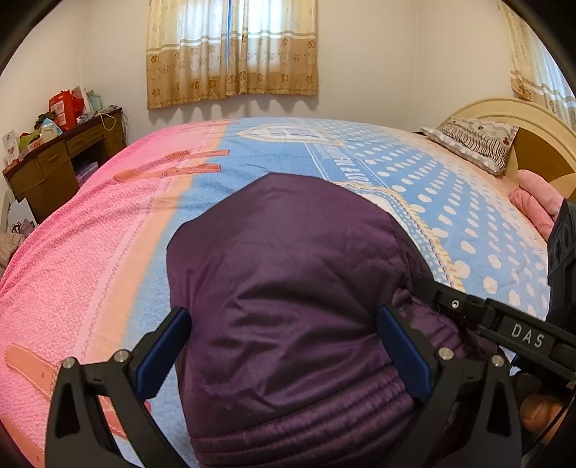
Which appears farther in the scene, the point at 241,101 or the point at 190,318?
the point at 241,101

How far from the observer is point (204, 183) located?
0.379 m

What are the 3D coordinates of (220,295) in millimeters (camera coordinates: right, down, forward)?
(-29, 24, 100)

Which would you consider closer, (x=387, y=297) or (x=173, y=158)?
(x=387, y=297)

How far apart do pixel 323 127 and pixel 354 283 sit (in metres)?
0.900

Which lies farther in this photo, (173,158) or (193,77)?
(193,77)

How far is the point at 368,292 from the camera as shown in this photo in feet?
0.353

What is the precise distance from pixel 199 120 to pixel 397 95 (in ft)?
6.244

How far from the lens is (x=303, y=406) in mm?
74

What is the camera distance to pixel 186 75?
1293 millimetres

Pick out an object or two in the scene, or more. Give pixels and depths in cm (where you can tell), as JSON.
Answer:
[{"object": "bedspread", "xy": [108, 230], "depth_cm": 26.1}, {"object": "cream headboard", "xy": [539, 122]}, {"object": "pale wall", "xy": [367, 54]}, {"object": "purple puffer jacket", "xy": [288, 288], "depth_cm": 9.7}, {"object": "patterned pillow", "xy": [475, 140]}, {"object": "cluttered brown desk", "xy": [61, 162]}]

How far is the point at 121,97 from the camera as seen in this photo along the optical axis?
1.283 m

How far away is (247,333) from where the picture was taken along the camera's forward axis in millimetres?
87

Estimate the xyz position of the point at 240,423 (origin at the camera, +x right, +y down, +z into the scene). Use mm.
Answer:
(-17, 75, 69)

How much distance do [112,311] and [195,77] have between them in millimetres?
1929

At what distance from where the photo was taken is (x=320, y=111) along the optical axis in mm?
1712

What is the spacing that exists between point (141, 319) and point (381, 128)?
129.0 centimetres

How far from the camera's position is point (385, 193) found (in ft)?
1.243
